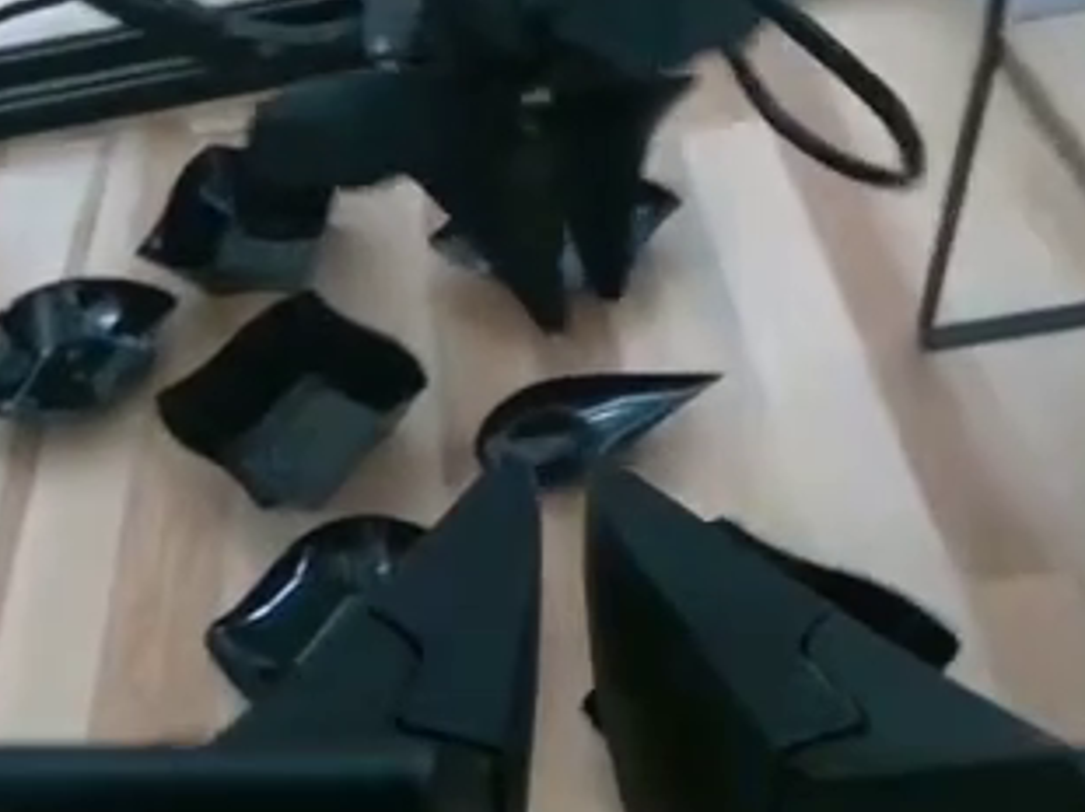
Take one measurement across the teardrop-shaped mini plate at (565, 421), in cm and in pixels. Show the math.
Actual size ~ 3.6 cm
Edge pixels: (573, 376), (619, 455)
Apparent size = sqrt((619 - 573)**2 + (455 - 376)**2) = 91 px
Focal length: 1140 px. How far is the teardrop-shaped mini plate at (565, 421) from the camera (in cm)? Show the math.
Distance = focal length * actual size / apparent size = 1140 * 3.6 / 91 = 45.1 cm
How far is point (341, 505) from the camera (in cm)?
45.2
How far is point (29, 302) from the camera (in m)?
0.531
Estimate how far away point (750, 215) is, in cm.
52.7
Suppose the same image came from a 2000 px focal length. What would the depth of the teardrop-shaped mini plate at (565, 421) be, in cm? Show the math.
Distance = focal length * actual size / apparent size = 2000 * 3.6 / 91 = 79.1 cm
